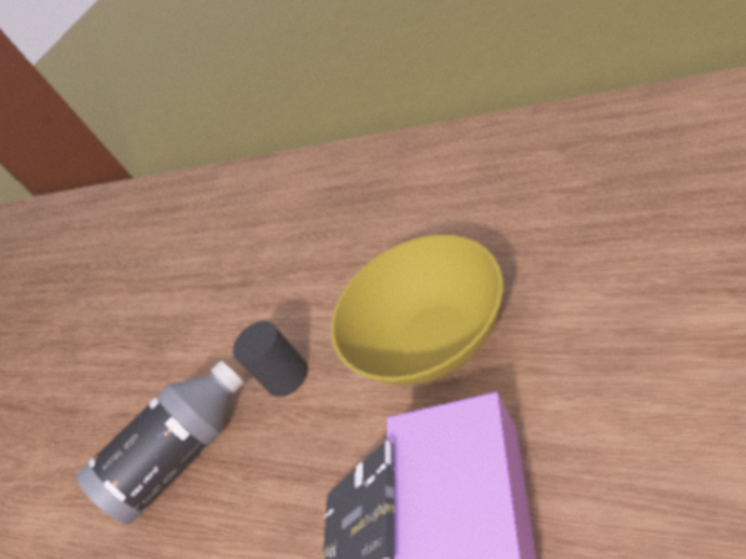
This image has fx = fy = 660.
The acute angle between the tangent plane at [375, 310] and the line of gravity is 41°.
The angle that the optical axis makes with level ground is 40°.
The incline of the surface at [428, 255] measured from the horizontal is 63°.
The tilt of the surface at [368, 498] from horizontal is 37°.
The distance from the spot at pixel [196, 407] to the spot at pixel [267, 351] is 80 mm.
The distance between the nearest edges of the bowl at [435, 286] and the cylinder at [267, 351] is 50 mm.
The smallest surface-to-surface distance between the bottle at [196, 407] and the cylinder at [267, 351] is 10 mm.
